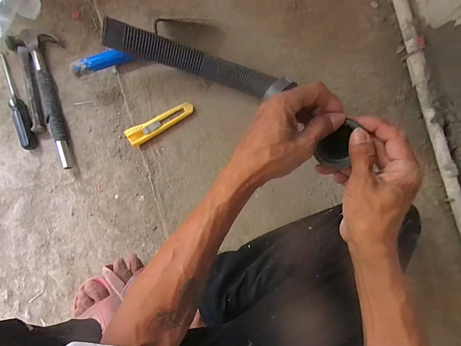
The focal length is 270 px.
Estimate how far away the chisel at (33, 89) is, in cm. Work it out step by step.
Opposite edges: (23, 46), (40, 133)
Real size across the line of sight: about 18.1 cm
Apparent size = sqrt((40 - 23)^2 + (133 - 46)^2) = 89 px
Distance from the camera = focal length * real size / apparent size = 270 * 18.1 / 89 = 54.9 cm
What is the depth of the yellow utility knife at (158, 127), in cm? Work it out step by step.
Opposite edges: (127, 140), (194, 109)
Real size across the line of sight: about 14.2 cm
Apparent size = sqrt((194 - 127)^2 + (140 - 109)^2) = 74 px
Distance from the camera = focal length * real size / apparent size = 270 * 14.2 / 74 = 51.8 cm
